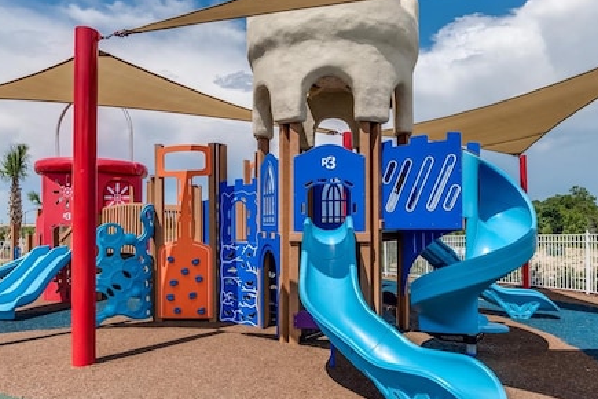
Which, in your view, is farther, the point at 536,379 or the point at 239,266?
the point at 239,266

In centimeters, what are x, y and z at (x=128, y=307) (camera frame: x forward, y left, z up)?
(936, 300, -189)

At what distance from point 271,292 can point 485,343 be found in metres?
3.83

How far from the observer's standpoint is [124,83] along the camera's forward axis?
9.45m

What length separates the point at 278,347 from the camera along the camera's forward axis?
7.43m

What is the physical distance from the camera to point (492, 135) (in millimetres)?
12443

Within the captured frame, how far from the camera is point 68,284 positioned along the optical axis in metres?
12.3

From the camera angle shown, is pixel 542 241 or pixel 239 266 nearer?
pixel 239 266

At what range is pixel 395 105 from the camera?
8580 millimetres

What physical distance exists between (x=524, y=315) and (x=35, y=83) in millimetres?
9582

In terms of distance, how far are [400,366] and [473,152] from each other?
4.04 meters

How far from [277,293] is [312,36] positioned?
4.29m

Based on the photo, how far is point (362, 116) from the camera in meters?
7.49

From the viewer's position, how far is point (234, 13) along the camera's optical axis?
5.27 meters

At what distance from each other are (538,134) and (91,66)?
33.2 feet

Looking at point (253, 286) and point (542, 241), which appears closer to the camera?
point (253, 286)

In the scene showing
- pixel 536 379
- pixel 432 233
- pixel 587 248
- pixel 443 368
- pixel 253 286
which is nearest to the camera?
pixel 443 368

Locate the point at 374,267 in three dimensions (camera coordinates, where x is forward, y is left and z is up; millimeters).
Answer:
(7196, -1079, -957)

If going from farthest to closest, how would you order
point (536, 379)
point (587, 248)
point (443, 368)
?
point (587, 248) > point (536, 379) > point (443, 368)

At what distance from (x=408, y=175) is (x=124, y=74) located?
529 centimetres

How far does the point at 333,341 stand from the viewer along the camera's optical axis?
529 centimetres

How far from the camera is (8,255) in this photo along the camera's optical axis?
60.9 ft

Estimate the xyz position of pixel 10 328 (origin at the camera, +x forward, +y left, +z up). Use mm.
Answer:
(9382, 5020, -2220)
